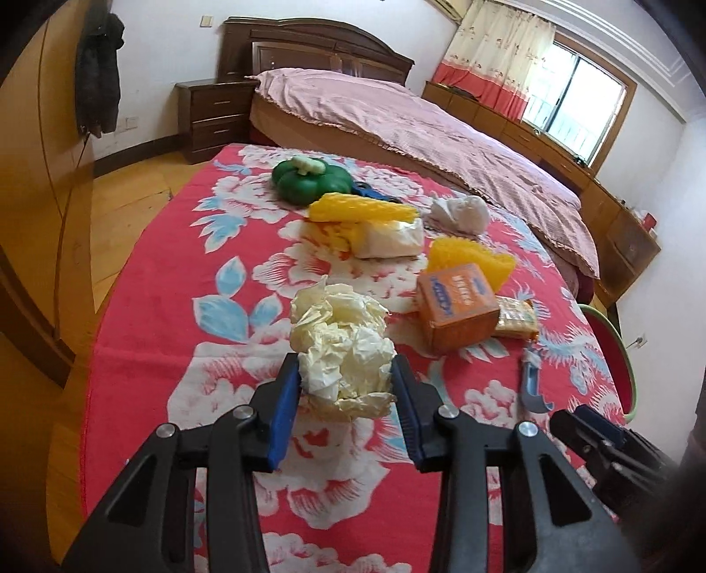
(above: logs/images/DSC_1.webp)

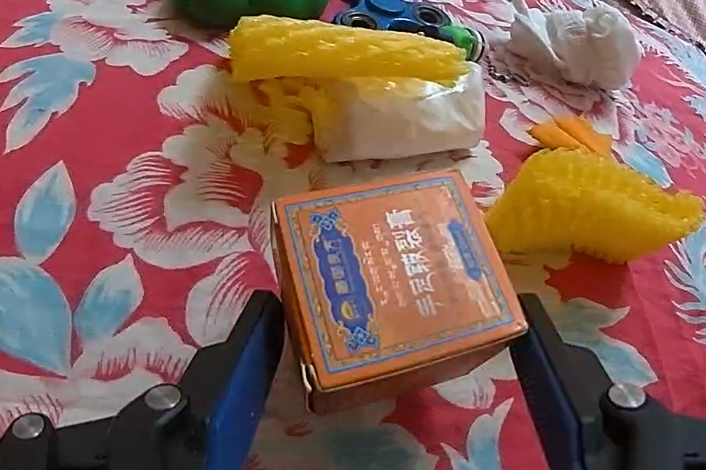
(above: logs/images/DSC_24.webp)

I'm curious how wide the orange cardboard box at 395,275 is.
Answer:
0.050 metres
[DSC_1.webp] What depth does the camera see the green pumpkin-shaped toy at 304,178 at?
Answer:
0.266 metres
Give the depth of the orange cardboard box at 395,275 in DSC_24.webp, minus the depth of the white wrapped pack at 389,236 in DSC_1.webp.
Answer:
-0.127 metres
